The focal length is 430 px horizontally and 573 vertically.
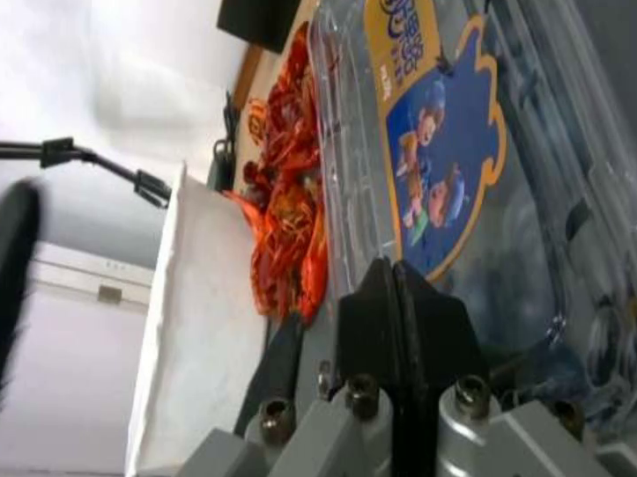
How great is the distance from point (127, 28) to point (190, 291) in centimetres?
46.0

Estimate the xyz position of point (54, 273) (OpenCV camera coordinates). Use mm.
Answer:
(-513, 53, 873)

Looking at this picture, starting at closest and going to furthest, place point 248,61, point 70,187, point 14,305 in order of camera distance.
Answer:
point 14,305, point 248,61, point 70,187

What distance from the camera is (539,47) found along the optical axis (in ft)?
0.415

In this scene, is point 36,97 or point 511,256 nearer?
point 511,256

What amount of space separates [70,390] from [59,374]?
40mm

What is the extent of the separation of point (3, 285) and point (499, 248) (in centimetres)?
12.2

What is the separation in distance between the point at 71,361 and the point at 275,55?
0.648 meters

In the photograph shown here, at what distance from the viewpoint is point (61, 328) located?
85.2 centimetres

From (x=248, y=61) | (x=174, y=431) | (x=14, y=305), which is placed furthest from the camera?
(x=248, y=61)

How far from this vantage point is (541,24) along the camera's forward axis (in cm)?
12.8

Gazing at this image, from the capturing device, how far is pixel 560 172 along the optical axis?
4.58 inches

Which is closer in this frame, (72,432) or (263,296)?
(263,296)

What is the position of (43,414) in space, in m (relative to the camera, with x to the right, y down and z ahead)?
(-0.581, 0.281, 0.937)

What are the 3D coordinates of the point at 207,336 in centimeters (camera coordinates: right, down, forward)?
(-8.5, 5.8, 33.5)

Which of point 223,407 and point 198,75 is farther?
point 198,75

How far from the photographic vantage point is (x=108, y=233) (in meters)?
1.017

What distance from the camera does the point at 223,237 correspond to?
1.209ft

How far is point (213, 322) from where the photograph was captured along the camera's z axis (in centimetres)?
33.9

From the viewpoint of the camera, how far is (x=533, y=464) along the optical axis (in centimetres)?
6.5

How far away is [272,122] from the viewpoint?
373 mm

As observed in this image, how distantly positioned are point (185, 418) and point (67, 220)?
31.43 inches

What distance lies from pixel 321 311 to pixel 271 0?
11.49 inches
